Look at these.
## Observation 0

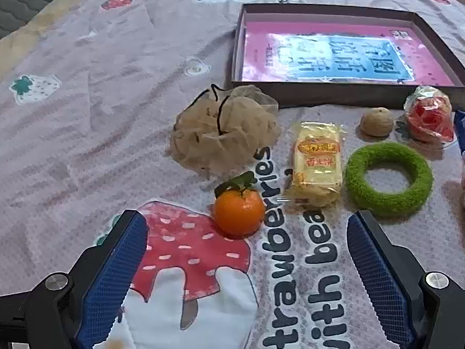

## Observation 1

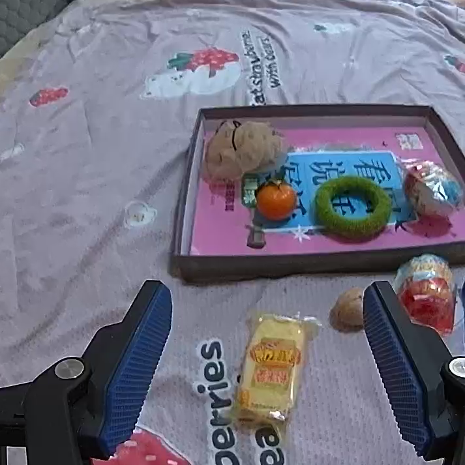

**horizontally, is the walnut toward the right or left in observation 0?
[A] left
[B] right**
[B]

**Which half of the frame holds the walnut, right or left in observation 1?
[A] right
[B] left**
[A]

